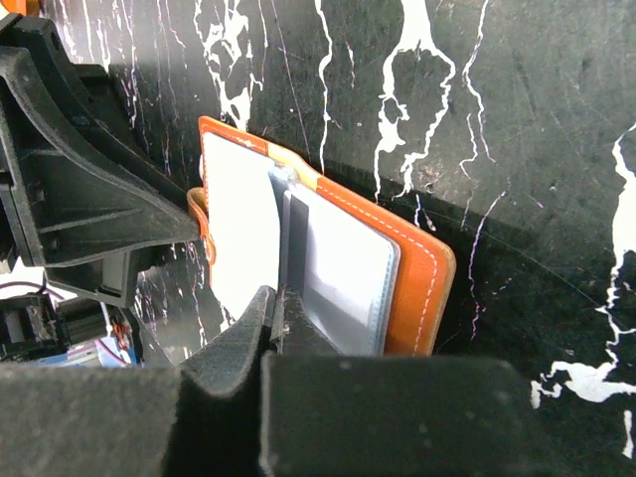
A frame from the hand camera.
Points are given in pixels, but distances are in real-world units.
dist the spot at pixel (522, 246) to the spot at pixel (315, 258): 7 centimetres
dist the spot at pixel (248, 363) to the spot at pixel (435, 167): 7 centimetres
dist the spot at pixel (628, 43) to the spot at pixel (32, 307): 57 centimetres
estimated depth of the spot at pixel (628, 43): 8 centimetres
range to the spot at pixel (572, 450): 11 centimetres
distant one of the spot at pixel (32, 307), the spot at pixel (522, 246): The spot at pixel (32, 307)
